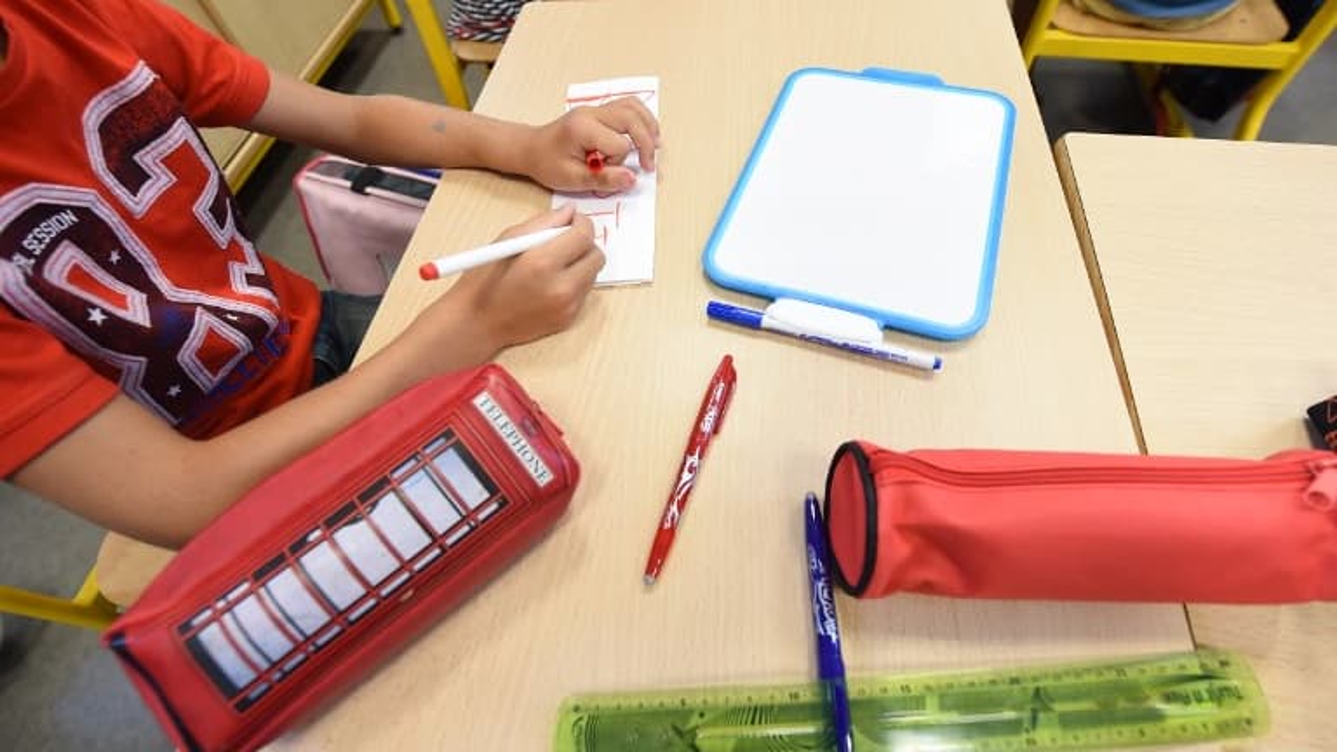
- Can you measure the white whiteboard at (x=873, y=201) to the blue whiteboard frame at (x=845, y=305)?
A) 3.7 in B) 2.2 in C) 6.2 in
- A)
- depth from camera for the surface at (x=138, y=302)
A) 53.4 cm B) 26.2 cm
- A)
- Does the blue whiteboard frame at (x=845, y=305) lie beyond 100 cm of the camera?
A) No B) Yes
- A)
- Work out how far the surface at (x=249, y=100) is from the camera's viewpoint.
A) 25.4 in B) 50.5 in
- A)
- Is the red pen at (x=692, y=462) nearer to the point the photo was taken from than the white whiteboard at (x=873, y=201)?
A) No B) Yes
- B)
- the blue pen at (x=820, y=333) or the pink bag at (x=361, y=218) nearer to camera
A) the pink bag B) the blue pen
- B)
